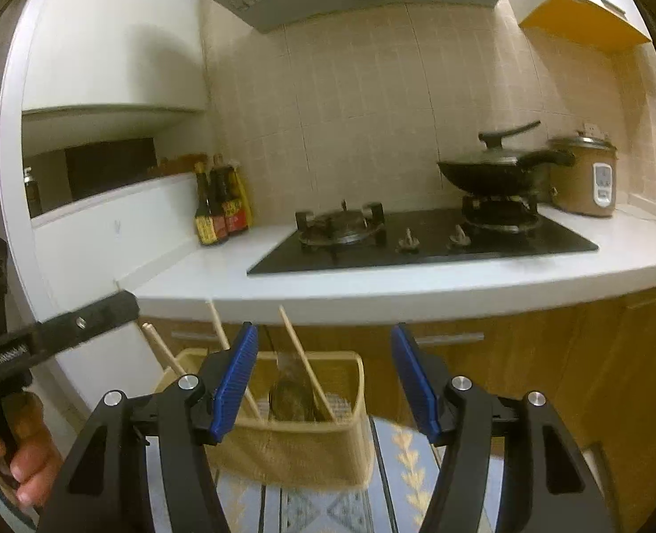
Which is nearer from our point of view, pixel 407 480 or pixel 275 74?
pixel 407 480

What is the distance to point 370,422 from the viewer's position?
0.973 ft

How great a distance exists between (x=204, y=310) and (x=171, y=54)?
905mm

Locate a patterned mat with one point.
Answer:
(327, 516)

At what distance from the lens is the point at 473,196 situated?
608 millimetres

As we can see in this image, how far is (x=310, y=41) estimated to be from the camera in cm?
72.5

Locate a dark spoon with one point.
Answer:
(290, 400)

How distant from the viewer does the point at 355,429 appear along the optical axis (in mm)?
162

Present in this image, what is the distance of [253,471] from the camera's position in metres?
0.216

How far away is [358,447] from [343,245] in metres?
0.460

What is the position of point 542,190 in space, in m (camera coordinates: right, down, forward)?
(0.718, -0.253, 0.682)

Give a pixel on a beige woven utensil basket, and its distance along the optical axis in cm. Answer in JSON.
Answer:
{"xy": [300, 445], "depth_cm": 16.7}

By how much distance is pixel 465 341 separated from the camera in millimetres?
392

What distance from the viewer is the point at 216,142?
93.8 centimetres

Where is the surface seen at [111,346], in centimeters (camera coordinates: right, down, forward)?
(-52.5, 19.6, 48.9)

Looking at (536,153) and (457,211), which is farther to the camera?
(457,211)

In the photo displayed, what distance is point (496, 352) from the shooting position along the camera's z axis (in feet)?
1.302

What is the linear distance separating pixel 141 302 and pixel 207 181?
1.509ft

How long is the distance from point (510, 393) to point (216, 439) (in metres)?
0.591

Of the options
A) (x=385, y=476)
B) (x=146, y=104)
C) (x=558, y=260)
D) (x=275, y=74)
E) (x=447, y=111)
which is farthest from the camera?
(x=275, y=74)
